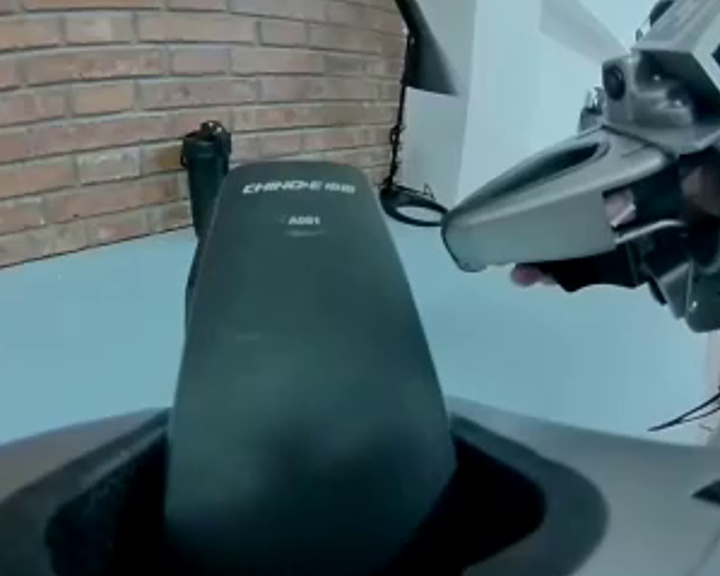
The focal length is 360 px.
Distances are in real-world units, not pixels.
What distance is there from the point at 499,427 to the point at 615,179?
0.10 meters

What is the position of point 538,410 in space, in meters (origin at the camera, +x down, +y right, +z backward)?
(0.132, 0.188, -0.377)

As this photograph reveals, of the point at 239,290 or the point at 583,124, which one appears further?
the point at 583,124

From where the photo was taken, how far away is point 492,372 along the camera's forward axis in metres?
0.42

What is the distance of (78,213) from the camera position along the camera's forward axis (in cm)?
49.7

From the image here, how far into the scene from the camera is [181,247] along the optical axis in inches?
23.07

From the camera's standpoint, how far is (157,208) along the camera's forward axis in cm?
59.7

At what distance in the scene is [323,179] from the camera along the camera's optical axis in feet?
0.37

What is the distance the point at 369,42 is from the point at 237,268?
0.89 metres

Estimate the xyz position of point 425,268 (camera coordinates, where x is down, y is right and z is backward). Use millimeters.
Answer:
(-31, 109, -616)

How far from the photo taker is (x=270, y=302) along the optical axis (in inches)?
3.53

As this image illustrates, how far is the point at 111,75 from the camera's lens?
433mm

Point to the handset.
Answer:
(307, 355)

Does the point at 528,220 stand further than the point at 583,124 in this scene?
No

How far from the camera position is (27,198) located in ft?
1.40

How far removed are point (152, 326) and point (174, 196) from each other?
31.6 centimetres

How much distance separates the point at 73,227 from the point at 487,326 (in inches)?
26.70

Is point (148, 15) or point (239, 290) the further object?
point (148, 15)
